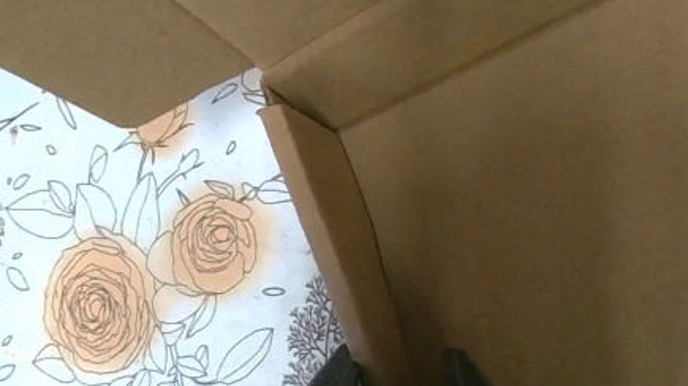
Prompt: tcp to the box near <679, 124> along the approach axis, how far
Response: I'd say 3.1 centimetres.

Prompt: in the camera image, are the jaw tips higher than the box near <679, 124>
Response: No.

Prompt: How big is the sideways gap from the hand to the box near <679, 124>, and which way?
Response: Just about 5.5 centimetres right.

